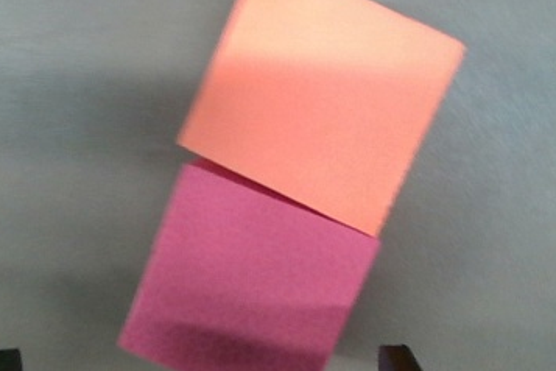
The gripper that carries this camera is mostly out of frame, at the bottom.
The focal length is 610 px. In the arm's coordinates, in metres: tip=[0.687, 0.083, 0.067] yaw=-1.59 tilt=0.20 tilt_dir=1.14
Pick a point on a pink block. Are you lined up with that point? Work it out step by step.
Pink block: pixel (254, 278)
Going straight down, the gripper lands at: (212, 338)
Offset right in the picture ~ 0.013 m
Offset up in the picture ~ 0.018 m
Picture right, in the arm's axes = (cos(yaw), sin(yaw)) = (cos(-1.59), sin(-1.59)) = (-0.019, -1.000)
Picture up, in the arm's axes = (-sin(yaw), cos(yaw)) = (1.000, -0.019)
Move = offset right * picture right + offset up * picture up = 0.013 * (-0.019, -1.000) + 0.018 * (1.000, -0.019) = (0.018, -0.013) m
New position = tip + move = (0.687, 0.083) + (0.018, -0.013) = (0.705, 0.070) m
Distance to move = sqrt(0.018**2 + (-0.013)**2) = 0.022 m
Lined up (within 0.02 m)? 0.022 >= 0.02, so no
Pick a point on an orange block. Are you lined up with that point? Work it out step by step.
Orange block: pixel (320, 95)
Going straight down, the gripper lands at: (212, 338)
Offset right in the picture ~ 0.032 m
Offset up in the picture ~ 0.070 m
Picture right, in the arm's axes = (cos(yaw), sin(yaw)) = (cos(-1.59), sin(-1.59)) = (-0.019, -1.000)
Picture up, in the arm's axes = (-sin(yaw), cos(yaw)) = (1.000, -0.019)
Move = offset right * picture right + offset up * picture up = 0.032 * (-0.019, -1.000) + 0.070 * (1.000, -0.019) = (0.069, -0.033) m
New position = tip + move = (0.687, 0.083) + (0.069, -0.033) = (0.756, 0.050) m
Distance to move = sqrt(0.069**2 + (-0.033)**2) = 0.076 m
Lined up (within 0.02 m)? 0.076 >= 0.02, so no
